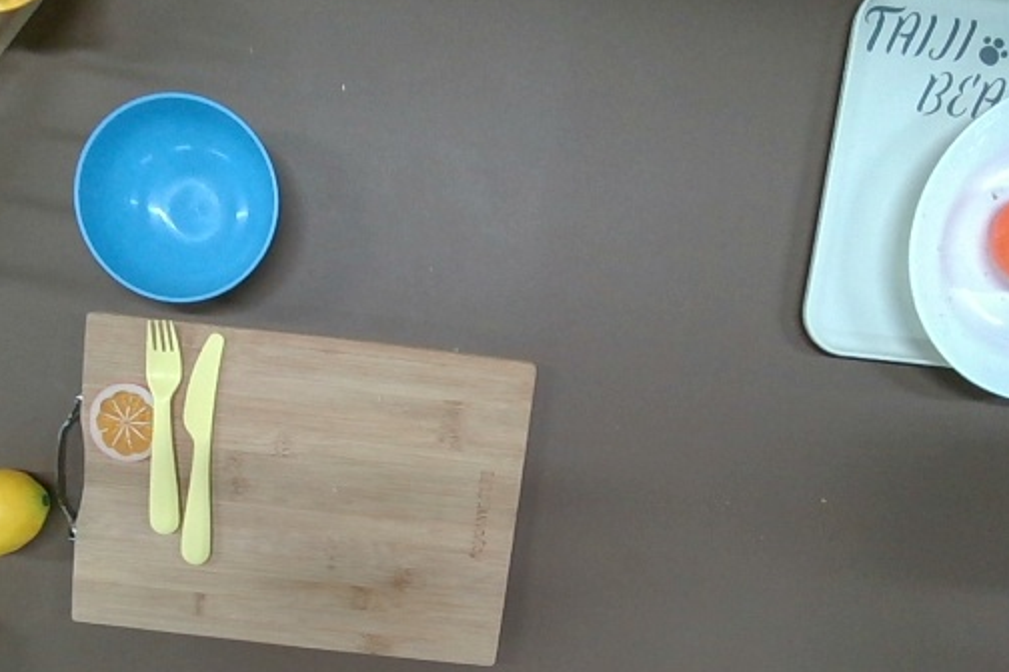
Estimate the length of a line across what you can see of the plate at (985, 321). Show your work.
Physical size ≈ 19.3 cm
Edges: (979, 119), (979, 385)
Size in pixels = 385 − 119 = 266 px
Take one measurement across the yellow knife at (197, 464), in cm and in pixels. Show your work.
Physical size ≈ 16.5 cm
Edges: (192, 563), (205, 343)
Size in pixels = √((205 − 192)² + (563 − 343)²) = 220 px
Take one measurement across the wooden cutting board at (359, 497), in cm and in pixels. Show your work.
Physical size ≈ 32.3 cm
Edges: (84, 466), (516, 515)
Size in pixels = √((516 − 84)² + (515 − 466)²) = 435 px
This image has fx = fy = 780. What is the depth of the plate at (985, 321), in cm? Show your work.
Depth = focal length × physical size ÷ size in pixels = 780 × 19.3 ÷ 266 = 56.6 cm
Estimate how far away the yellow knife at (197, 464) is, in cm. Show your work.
Depth = focal length × physical size ÷ size in pixels = 780 × 16.5 ÷ 220 = 58.5 cm
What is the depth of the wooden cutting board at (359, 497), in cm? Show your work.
Depth = focal length × physical size ÷ size in pixels = 780 × 32.3 ÷ 435 = 57.9 cm
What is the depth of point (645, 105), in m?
0.56
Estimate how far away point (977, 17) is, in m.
0.55
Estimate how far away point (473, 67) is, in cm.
55.0
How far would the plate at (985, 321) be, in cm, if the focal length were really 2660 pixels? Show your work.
Depth = focal length × physical size ÷ size in pixels = 2660 × 19.3 ÷ 266 = 193.0 cm
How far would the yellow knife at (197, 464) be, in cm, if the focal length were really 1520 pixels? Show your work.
Depth = focal length × physical size ÷ size in pixels = 1520 × 16.5 ÷ 220 = 114.0 cm
